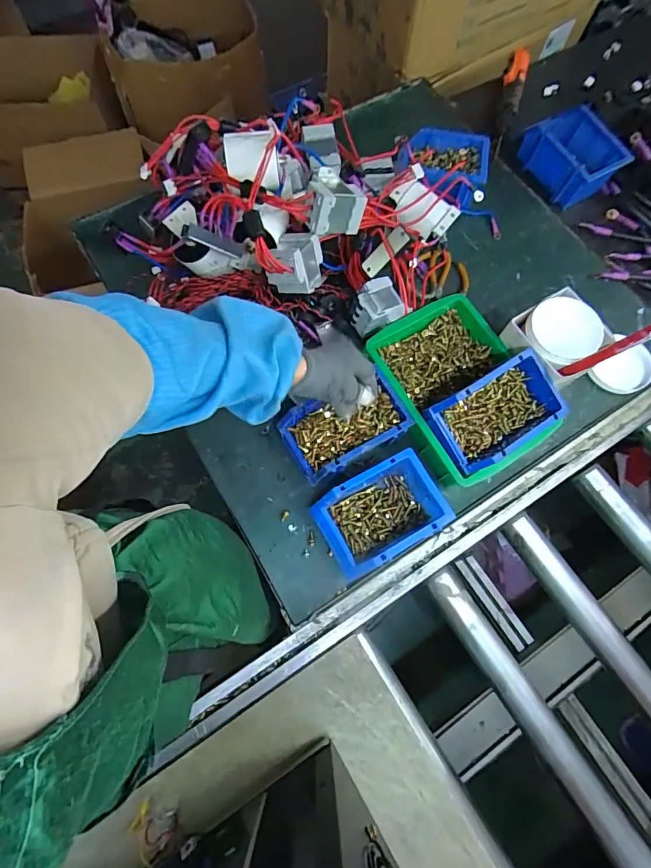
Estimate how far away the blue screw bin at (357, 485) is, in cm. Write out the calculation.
Edge pixels: (326, 543), (434, 482)
True size across the view ≈ 16.6 cm
Apparent size = √((434 − 326)² + (543 − 482)²) = 124 px
Focal length ≈ 420 px
Distance = focal length × true size / apparent size = 420 × 16.6 / 124 = 56.2 cm
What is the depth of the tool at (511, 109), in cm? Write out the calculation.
Edge pixels: (521, 47), (495, 158)
True size across the view ≈ 24.0 cm
Apparent size = √((521 − 495)² + (158 − 47)²) = 114 px
Distance = focal length × true size / apparent size = 420 × 24.0 / 114 = 88.4 cm
